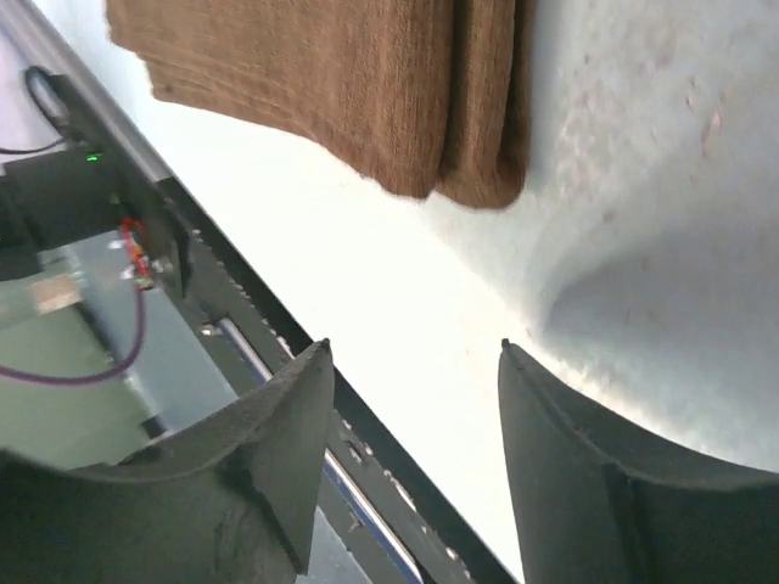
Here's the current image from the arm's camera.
How far must the arm move sideways so the gripper is aligned with the cloth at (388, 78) in m?
0.006 m to the left
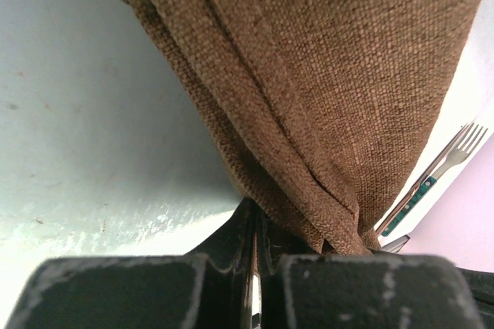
How far must the arm move sideways so the gripper is aligned with the cloth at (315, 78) in m?
0.019 m to the right
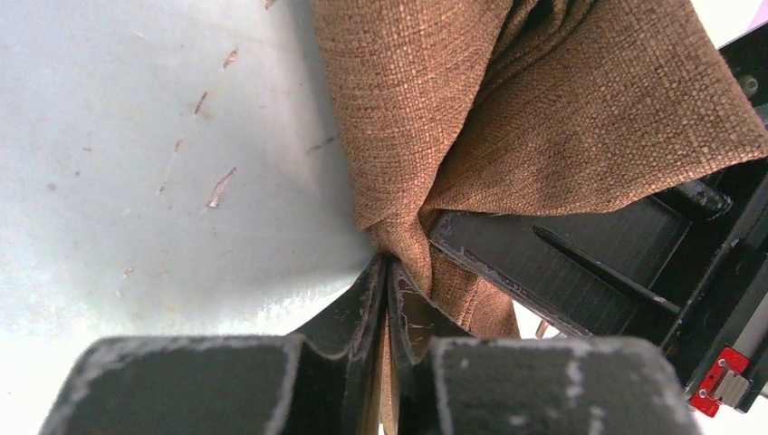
How far must the arm move sideways so the gripper is aligned with the cloth at (523, 106)?
A) 0.040 m to the left
B) 0.040 m to the right
B)
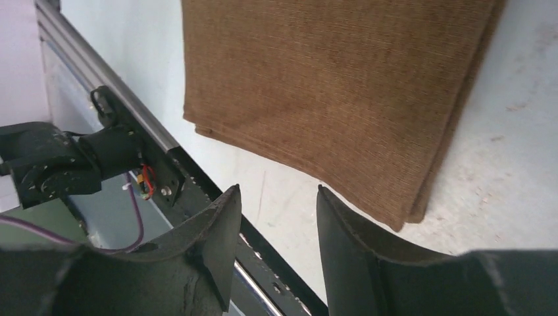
How far must the arm move sideways so the gripper is aligned with the cloth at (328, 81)?
A) 0.035 m to the right
B) 0.035 m to the left
A)
